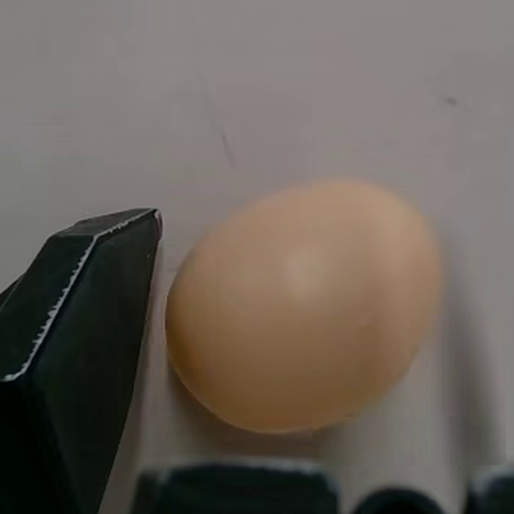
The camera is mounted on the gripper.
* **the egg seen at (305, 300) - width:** 4.9 centimeters
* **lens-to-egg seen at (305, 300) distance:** 8.6 centimeters
